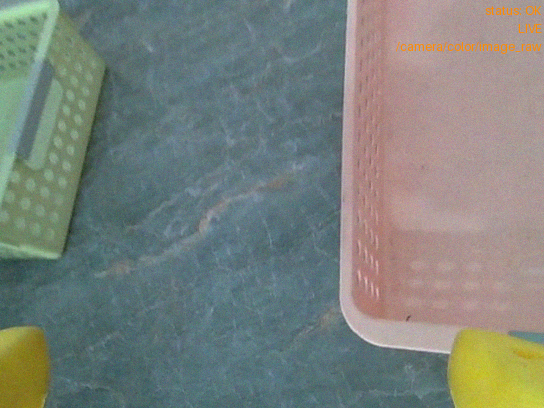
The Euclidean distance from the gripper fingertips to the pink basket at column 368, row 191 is 17.4 cm.
